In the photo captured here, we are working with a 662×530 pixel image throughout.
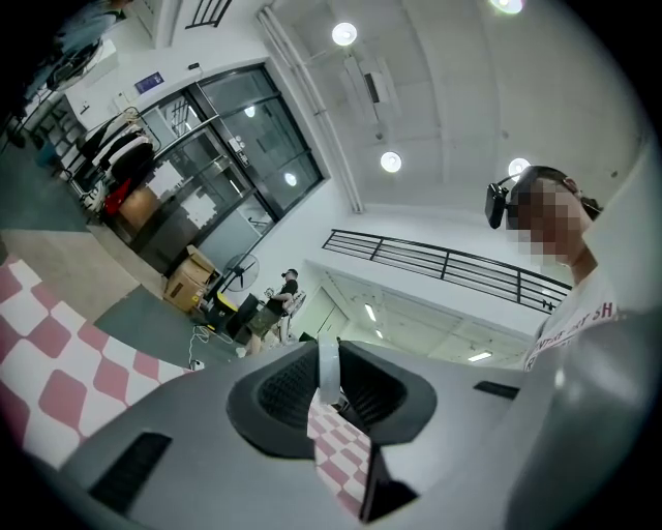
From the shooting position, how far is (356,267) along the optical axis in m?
3.32

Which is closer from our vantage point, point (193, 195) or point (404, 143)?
point (193, 195)

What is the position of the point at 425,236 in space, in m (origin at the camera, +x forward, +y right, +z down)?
(3.272, 2.319, -0.675)

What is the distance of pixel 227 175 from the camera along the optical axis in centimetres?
248.7

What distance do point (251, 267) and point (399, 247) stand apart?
10.364ft

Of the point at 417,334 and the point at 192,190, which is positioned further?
the point at 417,334

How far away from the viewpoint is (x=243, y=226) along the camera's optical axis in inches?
120.32

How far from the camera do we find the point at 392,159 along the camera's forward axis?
3.19m

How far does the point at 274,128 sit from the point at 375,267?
3.97 meters

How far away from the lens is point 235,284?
269.3cm

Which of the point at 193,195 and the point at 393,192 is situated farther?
the point at 393,192

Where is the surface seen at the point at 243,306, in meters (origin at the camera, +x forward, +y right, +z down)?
(2.750, -1.580, 0.796)

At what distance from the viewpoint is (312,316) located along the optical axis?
197.68 inches

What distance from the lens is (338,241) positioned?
4280mm

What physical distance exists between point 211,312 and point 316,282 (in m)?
3.00

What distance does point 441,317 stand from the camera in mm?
2695

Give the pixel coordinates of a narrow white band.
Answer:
(327, 367)

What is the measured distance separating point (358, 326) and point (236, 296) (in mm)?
5611
